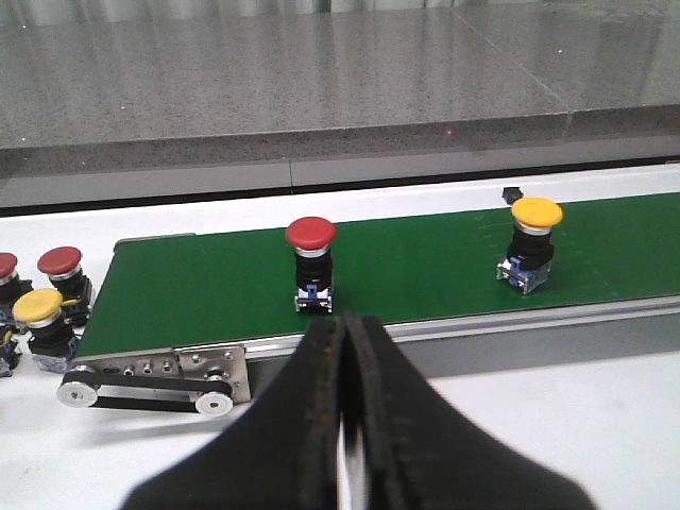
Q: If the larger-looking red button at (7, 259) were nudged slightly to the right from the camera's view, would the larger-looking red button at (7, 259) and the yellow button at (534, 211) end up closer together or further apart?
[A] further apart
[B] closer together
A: B
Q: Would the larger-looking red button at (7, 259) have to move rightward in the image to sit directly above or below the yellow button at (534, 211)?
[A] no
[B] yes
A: B
